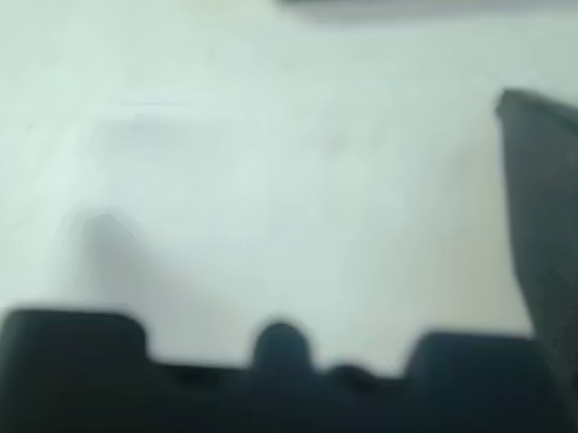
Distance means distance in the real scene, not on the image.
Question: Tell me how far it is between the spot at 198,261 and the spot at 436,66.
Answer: Roughly 2.3 inches in a straight line.

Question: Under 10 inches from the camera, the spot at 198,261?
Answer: Yes

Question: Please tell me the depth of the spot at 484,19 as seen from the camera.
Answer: Estimated at 4.8 inches.

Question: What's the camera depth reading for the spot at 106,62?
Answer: It's about 5.3 inches away.

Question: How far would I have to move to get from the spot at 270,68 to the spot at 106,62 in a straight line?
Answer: ~1.5 inches

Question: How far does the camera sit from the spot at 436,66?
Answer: That's 4.8 inches.

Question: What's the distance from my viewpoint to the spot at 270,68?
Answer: That's 5.0 inches.

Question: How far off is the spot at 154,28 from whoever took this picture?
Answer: About 5.2 inches.

